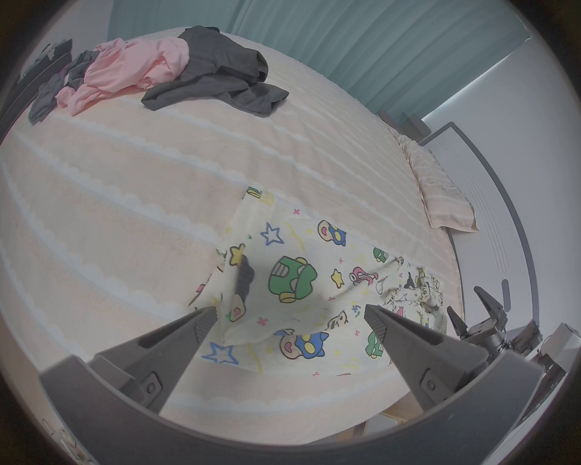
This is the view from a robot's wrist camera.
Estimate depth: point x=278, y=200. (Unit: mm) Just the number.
181

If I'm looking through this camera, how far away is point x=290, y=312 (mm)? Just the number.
142

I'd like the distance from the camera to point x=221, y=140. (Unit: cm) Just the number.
18.9

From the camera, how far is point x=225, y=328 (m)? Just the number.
0.111

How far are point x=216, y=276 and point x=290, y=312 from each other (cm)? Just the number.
7.7

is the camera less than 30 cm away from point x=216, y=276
Yep

